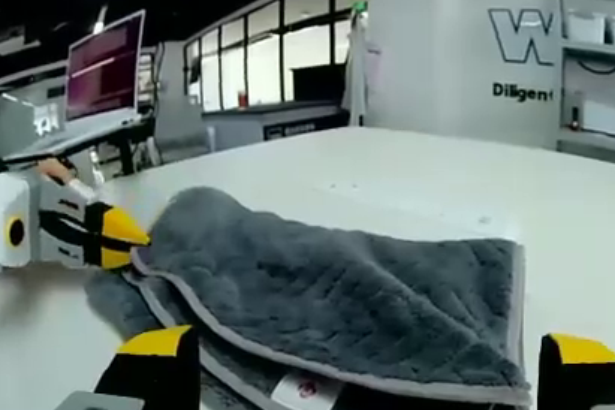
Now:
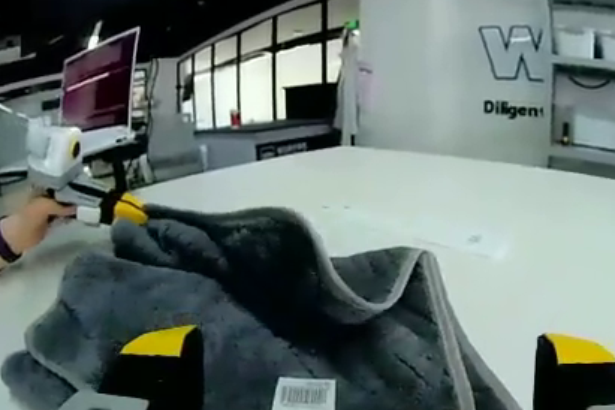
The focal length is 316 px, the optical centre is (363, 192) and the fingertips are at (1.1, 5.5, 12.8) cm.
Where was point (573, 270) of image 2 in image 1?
[583, 254]
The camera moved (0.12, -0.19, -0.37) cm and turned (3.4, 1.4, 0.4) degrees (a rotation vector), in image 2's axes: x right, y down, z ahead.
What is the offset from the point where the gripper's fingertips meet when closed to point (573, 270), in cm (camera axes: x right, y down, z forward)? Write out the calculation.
Match in image 1: (583, 254)
Lens distortion: too large to triangulate
Depth ≈ 27.3 cm
Right of the camera ≈ 22.3 cm
Down from the camera ≈ 8.3 cm
Offset = (right, down, depth) - fingertips = (22.3, 8.3, 27.3) - (1.1, 5.5, 12.8) = (21.2, 2.8, 14.5) cm
Between the fingers? no
